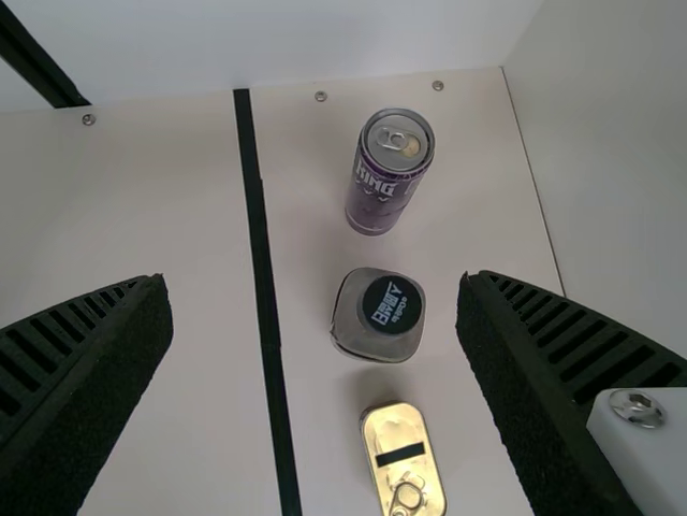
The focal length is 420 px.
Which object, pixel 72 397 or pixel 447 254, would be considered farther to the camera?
pixel 447 254

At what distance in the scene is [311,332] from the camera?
0.42m

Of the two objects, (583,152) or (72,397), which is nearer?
(72,397)

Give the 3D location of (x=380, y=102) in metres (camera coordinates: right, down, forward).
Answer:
(0.042, -0.178, 0.484)

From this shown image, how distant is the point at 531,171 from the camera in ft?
1.57

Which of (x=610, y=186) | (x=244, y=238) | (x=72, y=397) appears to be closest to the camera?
(x=72, y=397)

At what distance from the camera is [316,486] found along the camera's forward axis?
385 millimetres

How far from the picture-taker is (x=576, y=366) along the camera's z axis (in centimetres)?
7.6

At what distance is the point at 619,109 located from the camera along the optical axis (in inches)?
13.56

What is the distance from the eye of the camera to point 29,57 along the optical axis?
38.6 cm

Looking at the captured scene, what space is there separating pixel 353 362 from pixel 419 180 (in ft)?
0.63

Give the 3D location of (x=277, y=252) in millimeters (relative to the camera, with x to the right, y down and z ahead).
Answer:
(-68, -5, 435)

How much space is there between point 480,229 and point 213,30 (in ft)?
1.09

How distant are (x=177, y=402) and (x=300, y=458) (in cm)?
12.6

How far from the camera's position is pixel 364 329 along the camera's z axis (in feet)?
0.91

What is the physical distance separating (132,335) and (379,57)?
17.57 inches

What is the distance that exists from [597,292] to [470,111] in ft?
0.79

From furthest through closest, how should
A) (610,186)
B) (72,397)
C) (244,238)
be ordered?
(244,238) > (610,186) > (72,397)

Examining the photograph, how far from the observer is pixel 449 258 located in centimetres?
44.6

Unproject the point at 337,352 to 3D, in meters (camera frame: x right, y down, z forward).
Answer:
(-0.006, 0.093, 0.415)

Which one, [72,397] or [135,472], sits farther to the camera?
[135,472]

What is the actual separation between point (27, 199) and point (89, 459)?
46.2 cm

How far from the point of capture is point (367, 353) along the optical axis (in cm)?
29.9
